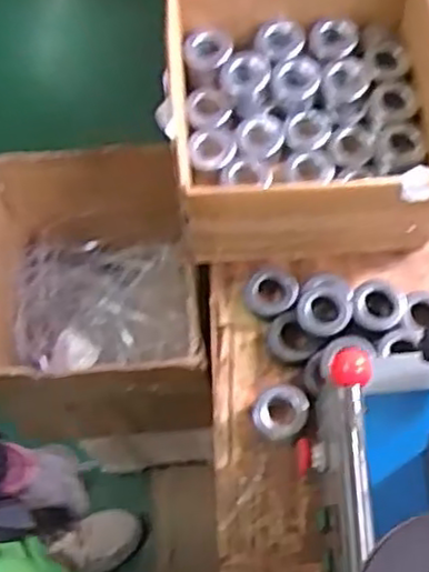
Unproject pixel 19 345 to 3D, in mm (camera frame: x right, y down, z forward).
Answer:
(-279, 87, 1107)

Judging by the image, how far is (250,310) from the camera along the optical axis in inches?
36.37

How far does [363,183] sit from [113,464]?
33.16 inches

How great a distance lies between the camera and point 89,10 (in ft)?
7.154

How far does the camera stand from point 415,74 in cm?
97.3

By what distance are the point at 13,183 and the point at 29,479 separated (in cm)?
51.9

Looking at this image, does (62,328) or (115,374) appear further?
(62,328)

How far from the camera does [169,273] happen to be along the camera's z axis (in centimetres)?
120.6

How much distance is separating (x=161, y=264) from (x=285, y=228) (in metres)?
0.366

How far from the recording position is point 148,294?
3.907ft

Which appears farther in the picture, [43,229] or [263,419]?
[43,229]

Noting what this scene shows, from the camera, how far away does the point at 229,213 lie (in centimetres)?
84.8

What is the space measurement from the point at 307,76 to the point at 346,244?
0.230 meters

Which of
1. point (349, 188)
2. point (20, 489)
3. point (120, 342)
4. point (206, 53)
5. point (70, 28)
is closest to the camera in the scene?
point (20, 489)

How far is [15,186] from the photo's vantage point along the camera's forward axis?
42.55 inches

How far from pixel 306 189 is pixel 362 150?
0.659 feet

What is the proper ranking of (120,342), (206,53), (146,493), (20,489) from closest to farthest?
(20,489) → (206,53) → (120,342) → (146,493)

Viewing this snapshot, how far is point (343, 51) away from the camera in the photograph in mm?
997

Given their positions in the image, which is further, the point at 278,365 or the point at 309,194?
the point at 278,365

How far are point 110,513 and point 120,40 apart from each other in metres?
1.373

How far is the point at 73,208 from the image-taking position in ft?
3.695

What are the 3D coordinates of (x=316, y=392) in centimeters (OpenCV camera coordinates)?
(11.7, 12.2, 86.4)

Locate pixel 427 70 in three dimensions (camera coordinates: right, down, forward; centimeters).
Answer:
(27.0, -27.3, 96.4)
